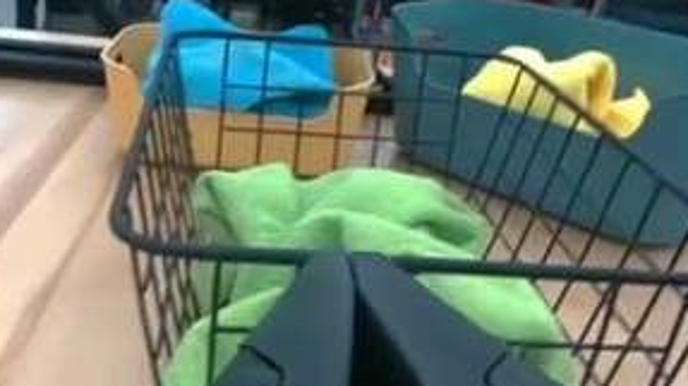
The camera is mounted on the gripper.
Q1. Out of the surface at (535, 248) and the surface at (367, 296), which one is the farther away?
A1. the surface at (535, 248)

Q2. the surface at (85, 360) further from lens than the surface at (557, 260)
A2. no

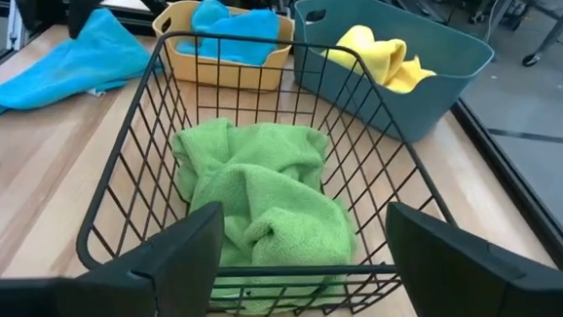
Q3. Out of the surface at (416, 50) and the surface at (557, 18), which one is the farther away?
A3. the surface at (557, 18)

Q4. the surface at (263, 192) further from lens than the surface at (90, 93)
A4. no

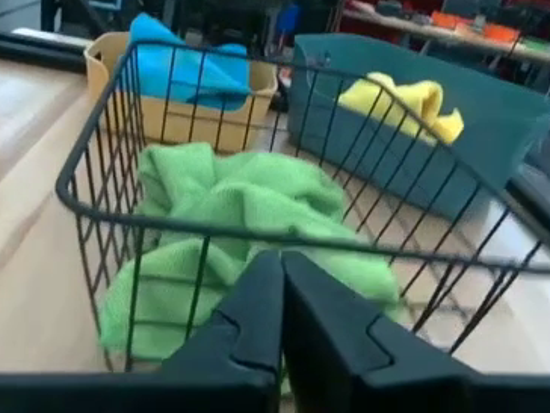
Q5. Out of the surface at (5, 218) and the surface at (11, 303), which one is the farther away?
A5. the surface at (5, 218)

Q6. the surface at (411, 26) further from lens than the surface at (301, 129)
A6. yes

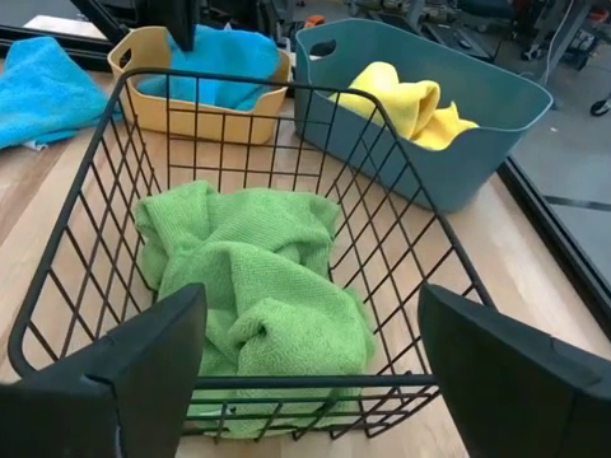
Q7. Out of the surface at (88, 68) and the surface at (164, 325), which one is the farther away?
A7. the surface at (88, 68)

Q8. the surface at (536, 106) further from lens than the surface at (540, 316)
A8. yes

